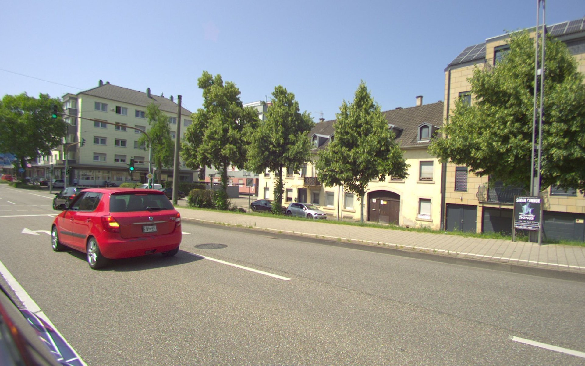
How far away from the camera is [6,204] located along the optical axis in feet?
72.7

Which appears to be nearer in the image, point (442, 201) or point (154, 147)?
point (442, 201)

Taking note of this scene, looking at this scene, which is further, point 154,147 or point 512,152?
point 154,147

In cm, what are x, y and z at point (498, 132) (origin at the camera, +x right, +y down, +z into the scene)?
(737, -169, 1063)

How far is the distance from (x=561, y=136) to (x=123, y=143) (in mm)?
60705

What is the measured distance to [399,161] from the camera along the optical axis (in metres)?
14.0

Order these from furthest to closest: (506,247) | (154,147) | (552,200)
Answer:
(154,147) > (552,200) > (506,247)

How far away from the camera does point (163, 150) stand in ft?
164

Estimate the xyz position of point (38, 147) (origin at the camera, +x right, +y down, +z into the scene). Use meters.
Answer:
(-37.02, -5.03, 45.10)

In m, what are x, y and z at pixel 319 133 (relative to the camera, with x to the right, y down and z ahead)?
(3.78, -5.74, 37.05)

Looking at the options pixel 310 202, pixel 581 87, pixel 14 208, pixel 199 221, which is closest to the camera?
pixel 199 221

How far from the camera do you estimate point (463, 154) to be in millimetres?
11045

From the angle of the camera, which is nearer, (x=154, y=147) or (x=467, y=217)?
(x=467, y=217)

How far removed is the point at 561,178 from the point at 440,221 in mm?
14028

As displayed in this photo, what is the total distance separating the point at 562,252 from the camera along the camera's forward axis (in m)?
6.93

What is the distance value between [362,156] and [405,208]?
40.3 feet

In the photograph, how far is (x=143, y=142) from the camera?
50468 millimetres

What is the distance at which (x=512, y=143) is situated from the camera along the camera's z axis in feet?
33.4

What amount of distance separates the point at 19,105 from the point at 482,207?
2289 inches

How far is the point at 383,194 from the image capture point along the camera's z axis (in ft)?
87.6

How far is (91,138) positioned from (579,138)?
60.1m

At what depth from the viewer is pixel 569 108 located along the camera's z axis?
29.9ft

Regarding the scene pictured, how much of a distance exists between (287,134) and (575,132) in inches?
584
